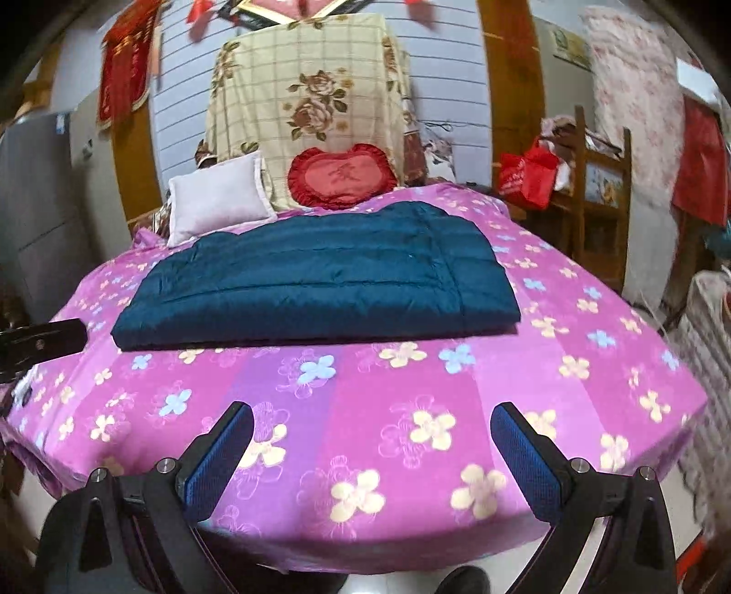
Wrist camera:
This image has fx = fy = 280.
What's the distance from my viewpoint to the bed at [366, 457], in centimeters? 18.1 cm
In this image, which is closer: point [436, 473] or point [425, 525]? point [425, 525]
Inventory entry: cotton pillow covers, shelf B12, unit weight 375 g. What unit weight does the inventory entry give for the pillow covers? 375 g
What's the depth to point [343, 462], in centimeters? 17.9 cm
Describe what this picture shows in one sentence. A folded dark blue quilt lies on a bed with a pink and purple flowered sheet and two cushions, with black gripper fingers in the foreground.
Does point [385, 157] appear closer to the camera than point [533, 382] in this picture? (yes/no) no
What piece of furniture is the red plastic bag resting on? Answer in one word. Chair
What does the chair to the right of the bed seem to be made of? Brown wood
